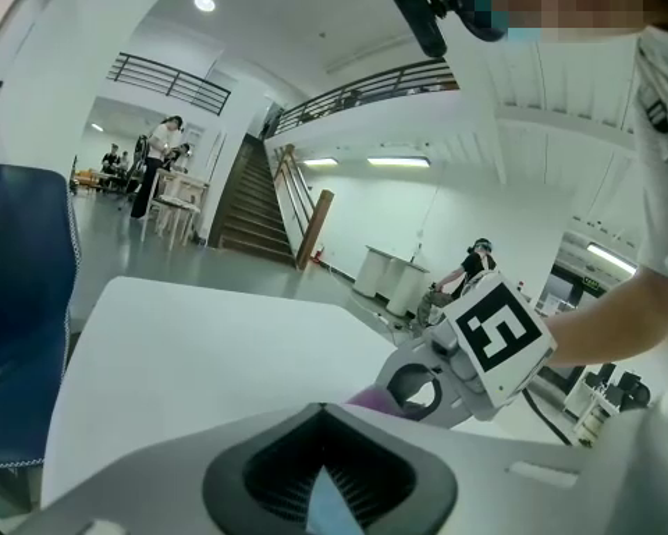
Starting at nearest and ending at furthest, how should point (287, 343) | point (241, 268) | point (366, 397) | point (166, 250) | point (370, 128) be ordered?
point (366, 397) < point (287, 343) < point (166, 250) < point (241, 268) < point (370, 128)

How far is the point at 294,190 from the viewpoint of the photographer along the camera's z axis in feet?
12.455

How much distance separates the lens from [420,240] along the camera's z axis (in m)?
3.026

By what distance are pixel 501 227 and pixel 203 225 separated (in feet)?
11.936

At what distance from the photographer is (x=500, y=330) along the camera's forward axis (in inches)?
5.38

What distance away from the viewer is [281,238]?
330.6 centimetres

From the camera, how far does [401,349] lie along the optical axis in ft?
0.712

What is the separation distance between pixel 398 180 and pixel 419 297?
6.475ft

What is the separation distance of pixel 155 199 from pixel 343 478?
212.4 centimetres

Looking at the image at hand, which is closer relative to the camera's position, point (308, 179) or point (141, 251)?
point (141, 251)

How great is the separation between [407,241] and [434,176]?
3.703ft

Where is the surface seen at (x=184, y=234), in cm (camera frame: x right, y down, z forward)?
(-157.2, -39.1, 193.8)

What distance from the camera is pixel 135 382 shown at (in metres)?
0.133

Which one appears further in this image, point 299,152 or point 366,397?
point 299,152

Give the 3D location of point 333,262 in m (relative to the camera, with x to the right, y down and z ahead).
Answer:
(-0.012, -0.096, 3.978)

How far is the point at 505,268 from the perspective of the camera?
2.237 metres

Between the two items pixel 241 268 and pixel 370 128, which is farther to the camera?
pixel 370 128

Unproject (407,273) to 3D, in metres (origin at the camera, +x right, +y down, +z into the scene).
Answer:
(0.972, 0.070, 2.740)

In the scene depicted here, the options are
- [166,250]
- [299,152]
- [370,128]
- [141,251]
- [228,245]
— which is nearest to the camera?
[141,251]

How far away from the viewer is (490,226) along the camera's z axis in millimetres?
2444

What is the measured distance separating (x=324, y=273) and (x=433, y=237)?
1.796 metres

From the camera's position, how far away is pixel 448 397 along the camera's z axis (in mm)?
159

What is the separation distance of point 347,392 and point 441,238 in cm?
302.8
